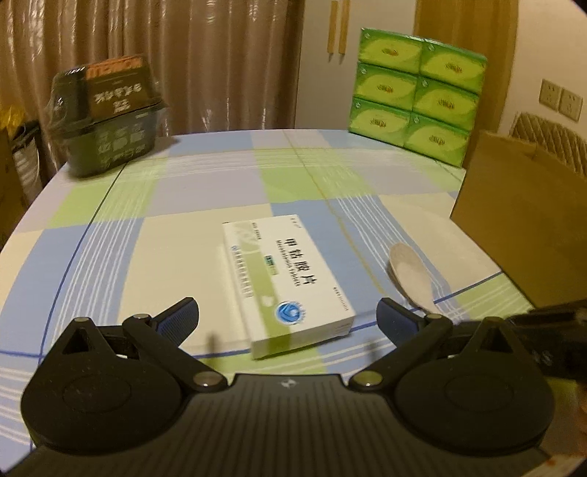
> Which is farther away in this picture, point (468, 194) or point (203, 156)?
point (203, 156)
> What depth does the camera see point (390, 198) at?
roughly 347 mm
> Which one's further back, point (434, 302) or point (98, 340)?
point (434, 302)
